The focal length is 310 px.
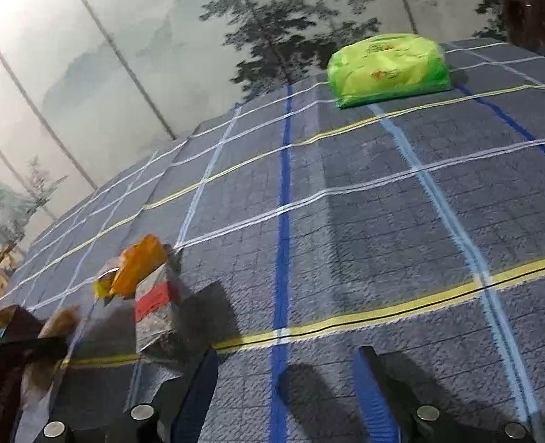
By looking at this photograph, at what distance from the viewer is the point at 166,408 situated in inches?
2.82

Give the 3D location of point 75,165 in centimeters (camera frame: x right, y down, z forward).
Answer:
(-92.7, -29.8, 125.9)

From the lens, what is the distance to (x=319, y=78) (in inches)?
20.27

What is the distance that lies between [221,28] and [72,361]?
103.4cm

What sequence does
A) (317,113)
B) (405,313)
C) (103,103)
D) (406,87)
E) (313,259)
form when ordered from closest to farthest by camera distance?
(405,313) < (313,259) < (406,87) < (317,113) < (103,103)

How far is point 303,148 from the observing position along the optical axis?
310 millimetres

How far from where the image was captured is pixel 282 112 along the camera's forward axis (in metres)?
0.438

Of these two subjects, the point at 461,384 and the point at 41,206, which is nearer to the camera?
the point at 461,384

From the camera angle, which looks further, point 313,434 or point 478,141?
point 478,141

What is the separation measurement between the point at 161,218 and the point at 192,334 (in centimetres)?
20.8

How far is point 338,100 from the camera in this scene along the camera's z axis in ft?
1.130

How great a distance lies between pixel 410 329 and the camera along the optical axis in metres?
0.123

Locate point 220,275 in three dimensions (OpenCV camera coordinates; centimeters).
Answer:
(-3.6, 3.7, 21.3)

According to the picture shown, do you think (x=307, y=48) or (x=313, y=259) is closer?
(x=313, y=259)

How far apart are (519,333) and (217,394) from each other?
14.8 centimetres

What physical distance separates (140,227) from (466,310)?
343 mm

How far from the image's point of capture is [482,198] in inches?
6.27

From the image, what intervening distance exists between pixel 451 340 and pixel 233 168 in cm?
29.0

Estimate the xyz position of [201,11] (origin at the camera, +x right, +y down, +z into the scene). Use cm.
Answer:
(-23.8, -71.5, 86.2)

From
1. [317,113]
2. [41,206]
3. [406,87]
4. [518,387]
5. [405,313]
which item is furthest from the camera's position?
[41,206]

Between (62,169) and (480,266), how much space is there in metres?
1.645

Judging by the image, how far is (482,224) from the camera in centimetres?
14.6

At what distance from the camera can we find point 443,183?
18.5 cm
